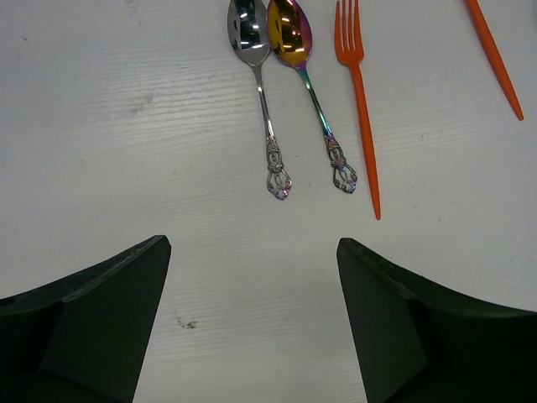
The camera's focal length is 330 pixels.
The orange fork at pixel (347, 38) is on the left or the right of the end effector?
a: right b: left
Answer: a
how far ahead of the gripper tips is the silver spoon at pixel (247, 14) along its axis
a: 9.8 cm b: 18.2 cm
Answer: b
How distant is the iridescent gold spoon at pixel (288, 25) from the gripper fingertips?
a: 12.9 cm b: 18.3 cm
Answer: b
